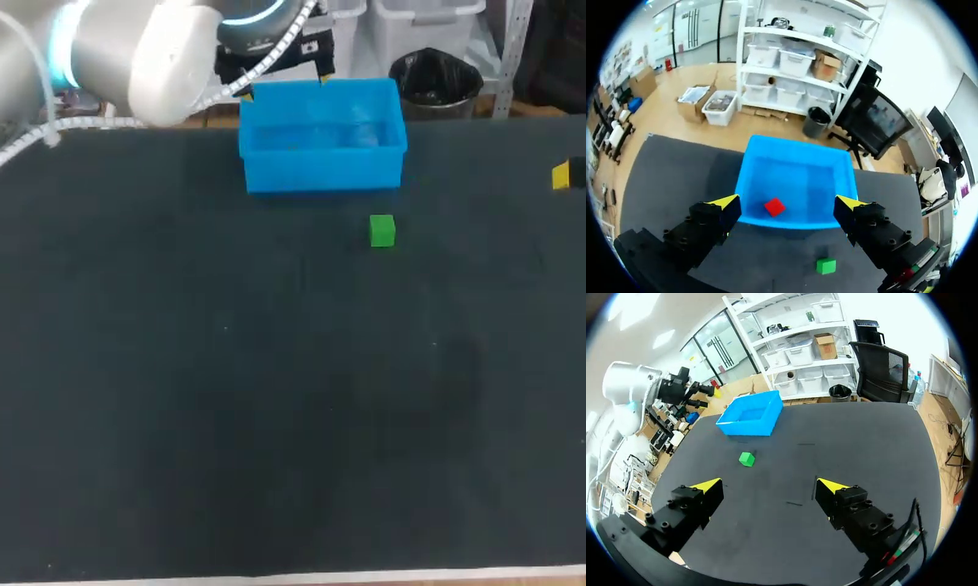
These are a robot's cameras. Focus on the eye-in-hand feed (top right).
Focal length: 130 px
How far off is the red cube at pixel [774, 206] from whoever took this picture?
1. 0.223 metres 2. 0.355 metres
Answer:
1.
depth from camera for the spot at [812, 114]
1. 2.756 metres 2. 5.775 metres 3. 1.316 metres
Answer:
3.
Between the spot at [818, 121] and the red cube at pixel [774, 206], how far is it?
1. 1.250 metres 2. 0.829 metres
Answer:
1.
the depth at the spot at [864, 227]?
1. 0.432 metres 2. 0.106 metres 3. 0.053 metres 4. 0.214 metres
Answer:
3.
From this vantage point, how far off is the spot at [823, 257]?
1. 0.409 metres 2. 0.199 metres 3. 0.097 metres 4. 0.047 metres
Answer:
2.
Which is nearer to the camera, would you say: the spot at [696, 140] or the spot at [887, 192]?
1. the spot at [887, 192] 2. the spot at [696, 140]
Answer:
1.
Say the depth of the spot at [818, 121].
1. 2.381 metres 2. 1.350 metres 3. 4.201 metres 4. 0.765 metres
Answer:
2.
